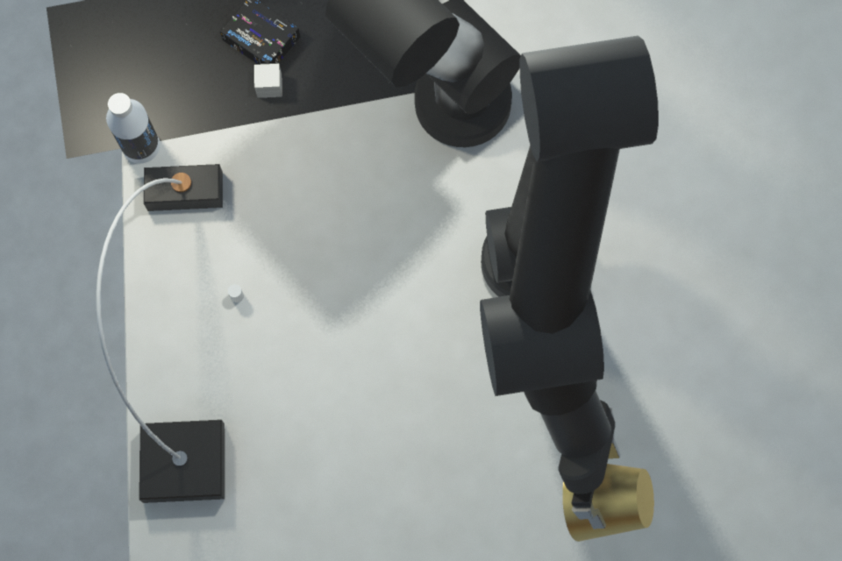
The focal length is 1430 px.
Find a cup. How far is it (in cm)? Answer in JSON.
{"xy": [615, 504], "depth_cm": 151.3}
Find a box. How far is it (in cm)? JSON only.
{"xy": [260, 33], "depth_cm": 206.9}
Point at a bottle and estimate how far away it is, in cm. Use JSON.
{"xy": [132, 129], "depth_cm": 194.1}
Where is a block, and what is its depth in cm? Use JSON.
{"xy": [267, 81], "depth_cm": 203.9}
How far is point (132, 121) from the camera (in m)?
1.934
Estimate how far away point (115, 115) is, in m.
1.916
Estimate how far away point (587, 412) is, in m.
1.434
